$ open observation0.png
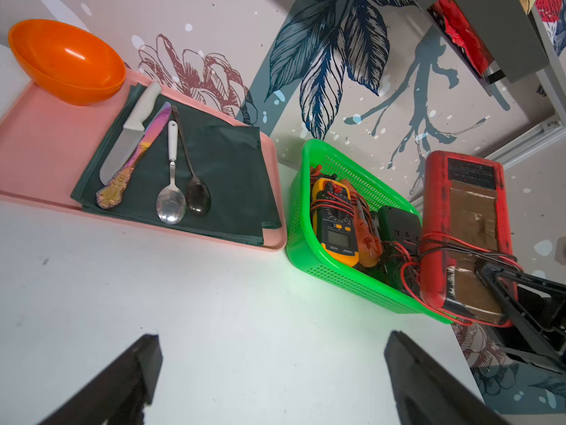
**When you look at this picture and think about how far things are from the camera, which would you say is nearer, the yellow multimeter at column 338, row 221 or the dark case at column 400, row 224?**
yellow multimeter

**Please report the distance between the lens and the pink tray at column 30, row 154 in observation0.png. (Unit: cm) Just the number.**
25.6

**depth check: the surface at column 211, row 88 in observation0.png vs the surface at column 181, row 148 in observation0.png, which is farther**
surface at column 211, row 88 in observation0.png

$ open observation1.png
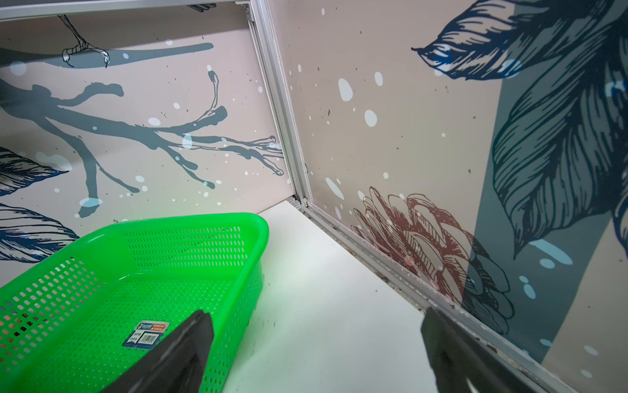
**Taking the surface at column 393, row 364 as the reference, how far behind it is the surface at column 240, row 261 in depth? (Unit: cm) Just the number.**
14.5

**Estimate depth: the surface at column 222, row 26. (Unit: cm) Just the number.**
45.3

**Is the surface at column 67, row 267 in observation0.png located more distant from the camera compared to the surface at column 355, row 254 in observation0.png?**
no

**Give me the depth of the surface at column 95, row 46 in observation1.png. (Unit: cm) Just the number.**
36.9

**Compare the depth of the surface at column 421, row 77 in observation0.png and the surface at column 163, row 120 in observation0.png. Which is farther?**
surface at column 421, row 77 in observation0.png

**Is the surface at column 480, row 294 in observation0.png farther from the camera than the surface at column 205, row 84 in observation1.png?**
no

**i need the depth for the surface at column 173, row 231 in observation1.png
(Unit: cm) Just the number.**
38.6

